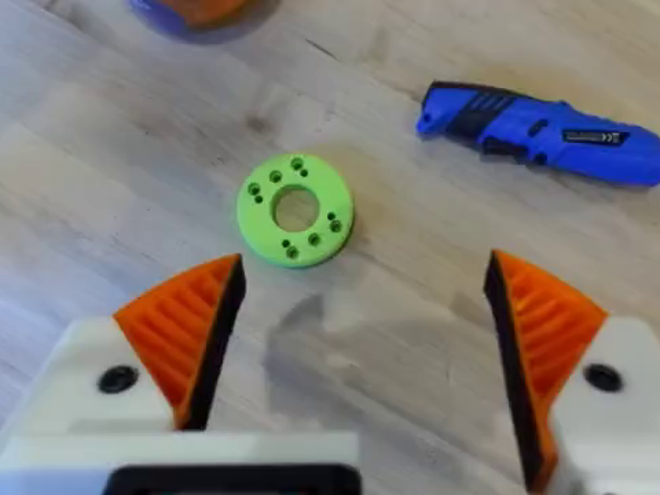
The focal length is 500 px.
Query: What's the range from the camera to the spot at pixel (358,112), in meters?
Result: Around 0.415 m.
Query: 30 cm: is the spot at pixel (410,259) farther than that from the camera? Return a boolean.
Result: true
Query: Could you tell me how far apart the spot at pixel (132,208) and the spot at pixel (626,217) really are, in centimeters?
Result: Somewhere around 39.9 cm.
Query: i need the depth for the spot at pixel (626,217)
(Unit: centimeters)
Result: I'd say 40.0 cm.
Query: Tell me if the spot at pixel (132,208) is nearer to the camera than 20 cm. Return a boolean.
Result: false
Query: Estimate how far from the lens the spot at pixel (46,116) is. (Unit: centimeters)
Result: Somewhere near 41.7 cm.
